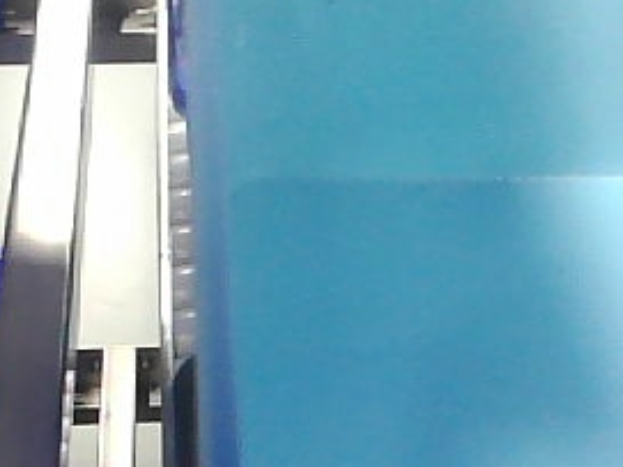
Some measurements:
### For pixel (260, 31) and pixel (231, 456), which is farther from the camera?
Pixel (260, 31).

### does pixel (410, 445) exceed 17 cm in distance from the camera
Yes.

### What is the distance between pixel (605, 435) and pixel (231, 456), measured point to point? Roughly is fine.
~11 cm.

